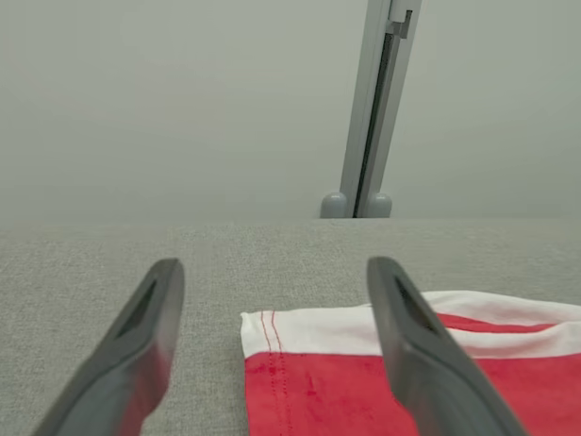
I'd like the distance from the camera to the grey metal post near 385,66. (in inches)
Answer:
~26.2in.
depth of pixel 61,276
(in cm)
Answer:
~29.0cm.
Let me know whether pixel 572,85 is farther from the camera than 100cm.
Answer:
No.
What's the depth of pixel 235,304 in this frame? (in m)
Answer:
~0.272m.
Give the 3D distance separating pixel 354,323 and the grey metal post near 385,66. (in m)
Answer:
~0.528m.
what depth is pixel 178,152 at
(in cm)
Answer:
~66.5cm.
